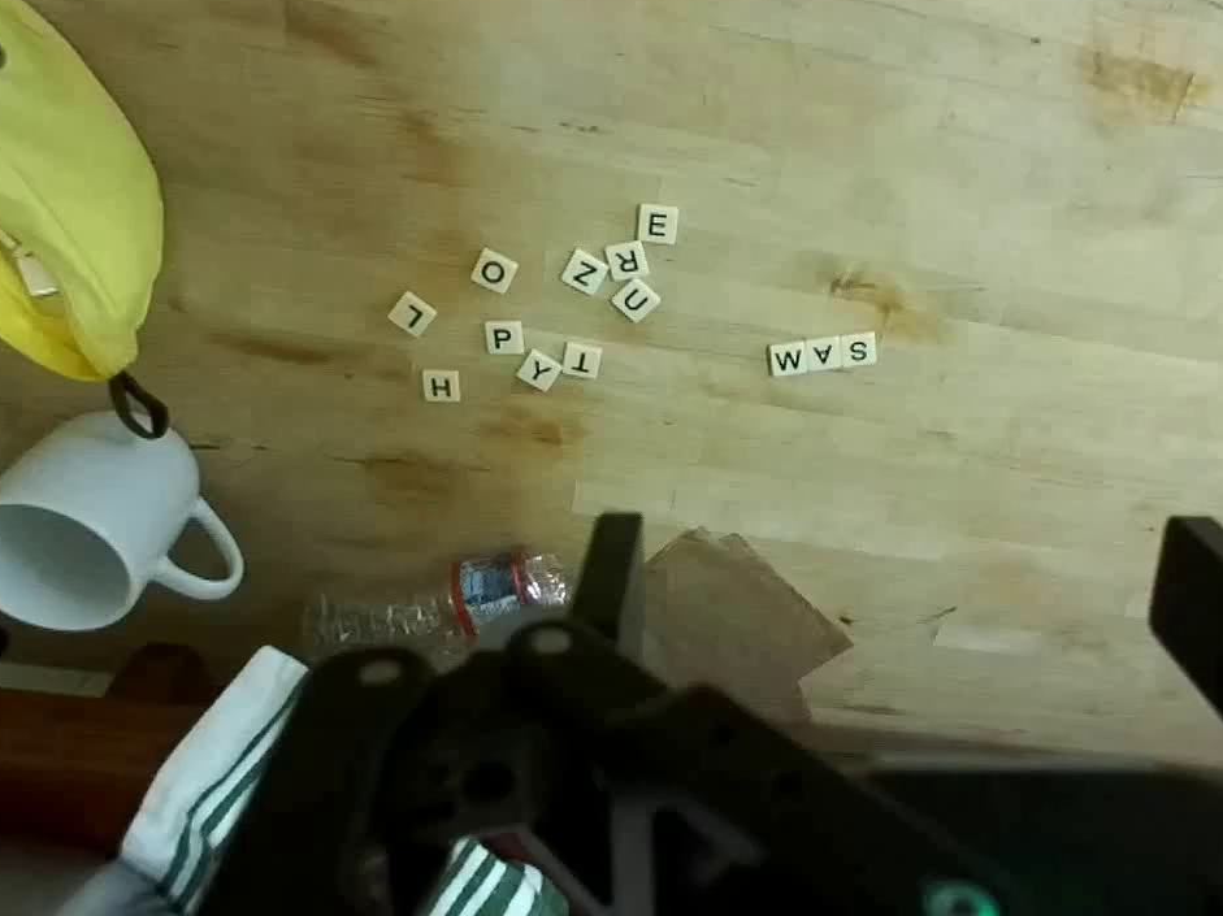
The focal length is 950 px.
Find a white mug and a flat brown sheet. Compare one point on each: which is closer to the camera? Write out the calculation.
White mug: pixel (92, 513), depth ≈ 44.9 cm
Flat brown sheet: pixel (734, 629), depth ≈ 62.5 cm
Depths: 44.9 < 62.5
Answer: white mug
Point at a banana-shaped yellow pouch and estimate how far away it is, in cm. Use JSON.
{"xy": [70, 202], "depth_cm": 41.2}
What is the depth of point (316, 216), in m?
0.47
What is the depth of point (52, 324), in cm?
44.6
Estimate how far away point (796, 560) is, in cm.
59.8
